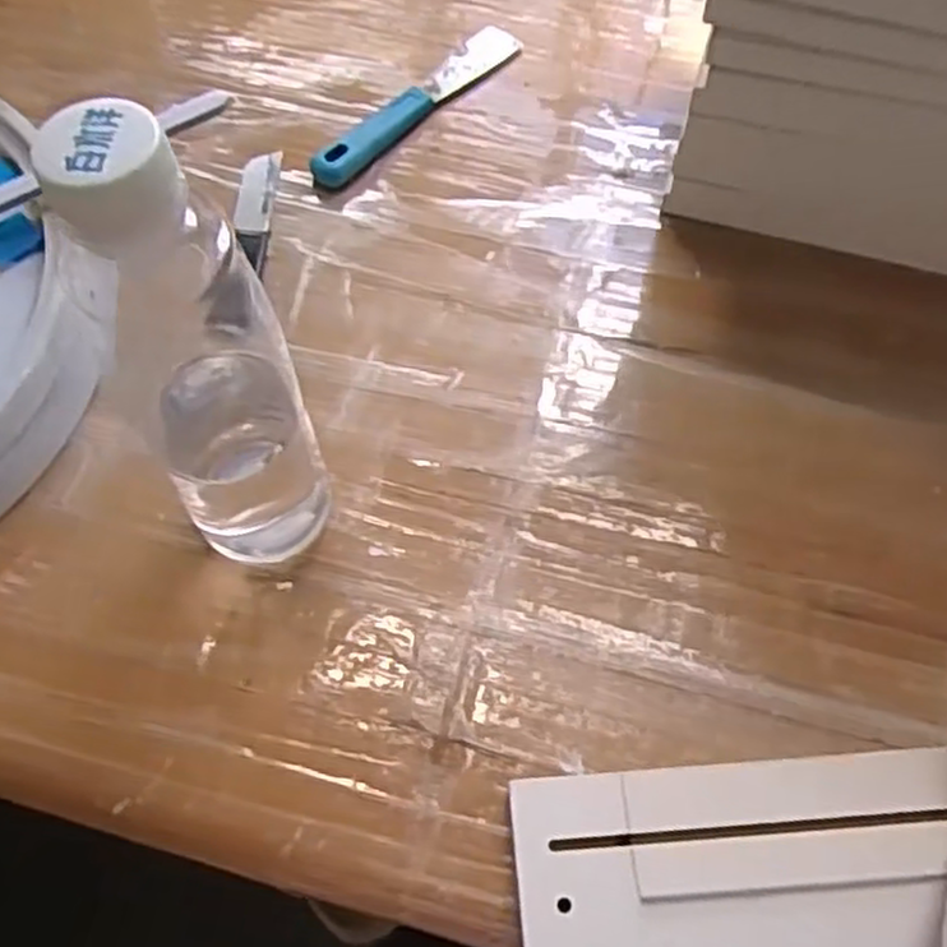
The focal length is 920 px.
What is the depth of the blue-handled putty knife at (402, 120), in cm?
47.4
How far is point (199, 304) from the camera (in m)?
0.273
